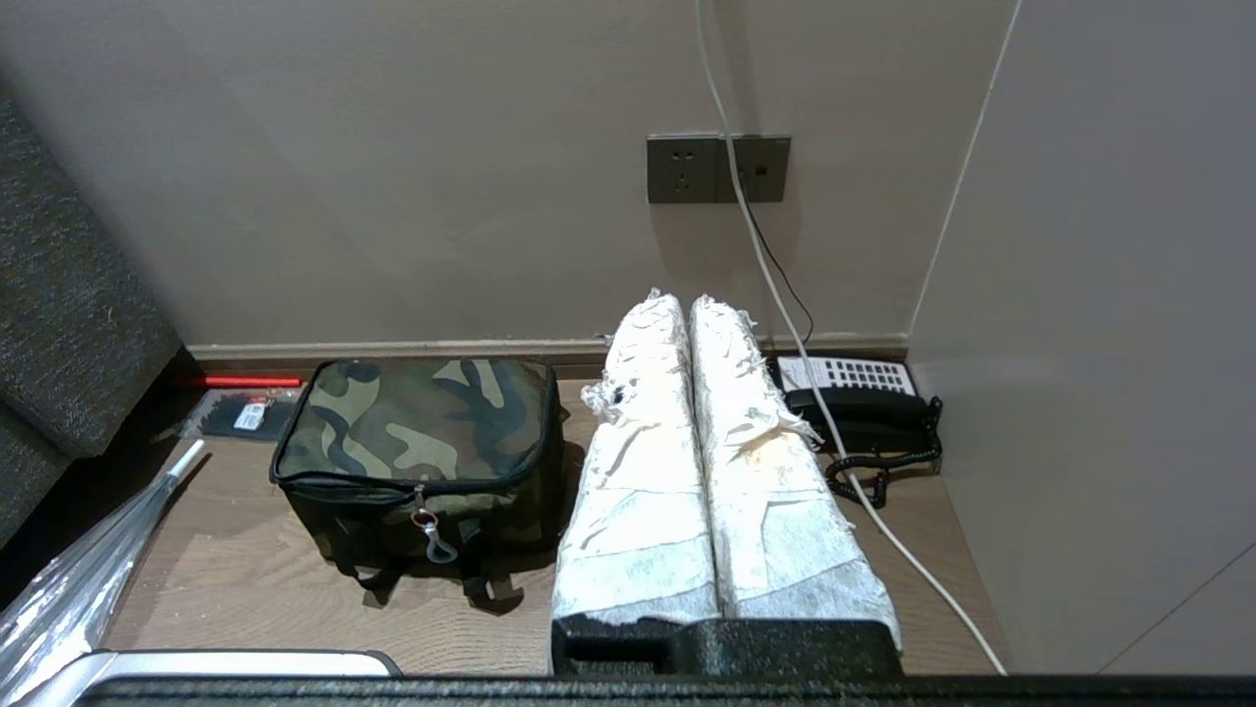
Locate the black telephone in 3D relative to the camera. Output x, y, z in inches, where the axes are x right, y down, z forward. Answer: (13.9, 3.2, 34.8)
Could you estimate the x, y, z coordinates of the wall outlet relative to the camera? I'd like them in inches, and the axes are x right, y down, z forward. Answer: (2.8, -9.7, 31.0)
